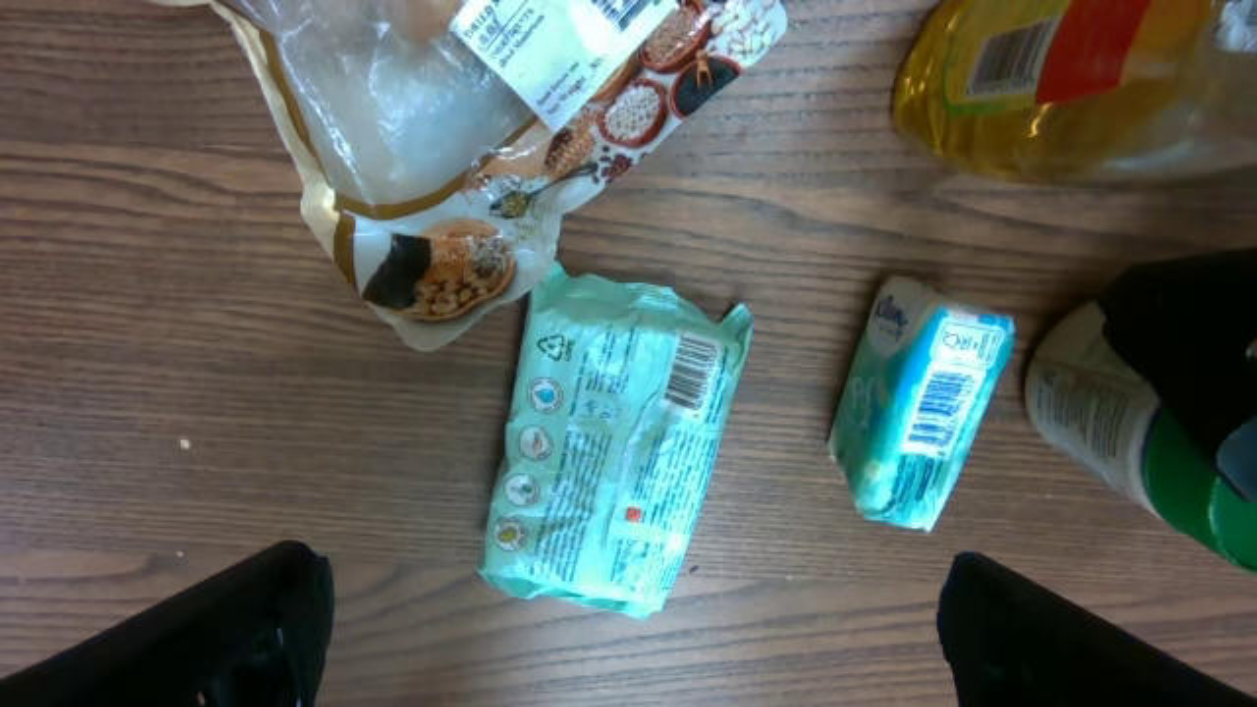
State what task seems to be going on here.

Picking up or sorting packaged goods

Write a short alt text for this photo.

A gripper hovers over assorted packaged household goods on a brown wood-grain surface.

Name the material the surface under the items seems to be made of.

Wood or wood-look laminate

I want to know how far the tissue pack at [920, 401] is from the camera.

19 centimeters

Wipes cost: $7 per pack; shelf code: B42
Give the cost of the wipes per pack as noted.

$7 per pack

